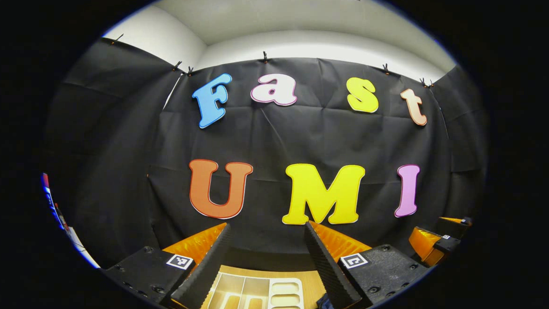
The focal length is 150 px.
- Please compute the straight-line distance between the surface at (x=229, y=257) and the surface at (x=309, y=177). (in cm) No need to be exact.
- Approximately 57 cm.
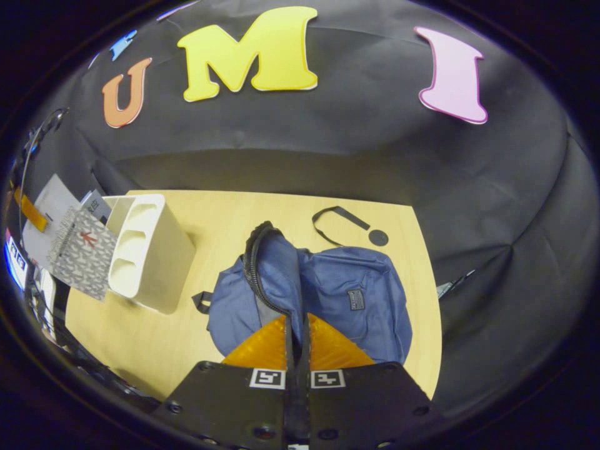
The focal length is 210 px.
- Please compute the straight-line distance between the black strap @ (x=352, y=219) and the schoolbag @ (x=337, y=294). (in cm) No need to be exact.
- Approximately 27 cm.
